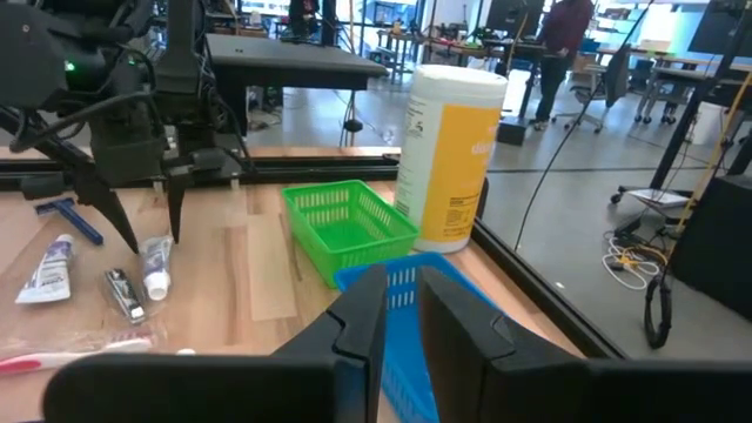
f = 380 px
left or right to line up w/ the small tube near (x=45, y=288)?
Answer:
Left
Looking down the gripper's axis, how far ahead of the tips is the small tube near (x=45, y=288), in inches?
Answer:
7.8 inches
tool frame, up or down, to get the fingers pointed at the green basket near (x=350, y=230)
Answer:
Down
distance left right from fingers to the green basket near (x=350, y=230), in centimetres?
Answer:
4.1 centimetres to the left
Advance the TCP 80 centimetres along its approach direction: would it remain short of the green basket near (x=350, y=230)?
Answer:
No
